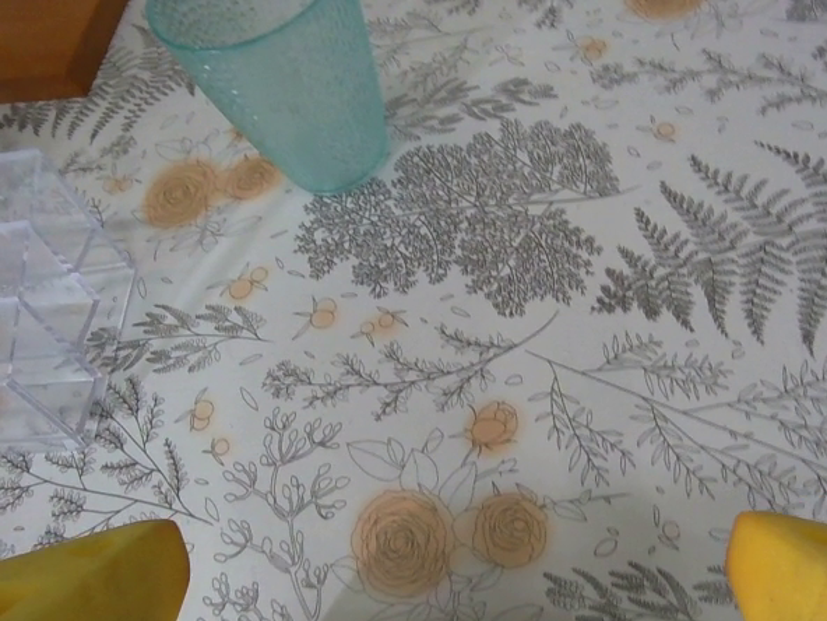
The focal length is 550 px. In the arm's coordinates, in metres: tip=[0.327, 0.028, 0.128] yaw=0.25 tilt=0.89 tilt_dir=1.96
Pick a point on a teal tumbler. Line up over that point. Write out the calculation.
Teal tumbler: pixel (287, 69)
Going straight down, the gripper lands at: (511, 567)
Gap right in the picture ~ -0.061 m
Gap up in the picture ~ 0.160 m
Picture right, in the arm's axes = (cos(yaw), sin(yaw)) = (cos(0.25), sin(0.25)) = (0.969, 0.247)
Picture up, in the arm's axes = (-sin(yaw), cos(yaw)) = (-0.247, 0.969)
Move = gap right * picture right + gap up * picture up = -0.061 * (0.969, 0.247) + 0.160 * (-0.247, 0.969) = (-0.099, 0.140) m
Target = tip + move = (0.327, 0.028) + (-0.099, 0.140) = (0.228, 0.168) m
Length of the move = sqrt((-0.099)**2 + 0.140**2) = 0.171 m
Lined up before the move (within 0.02 m)? 0.171 >= 0.02, so no
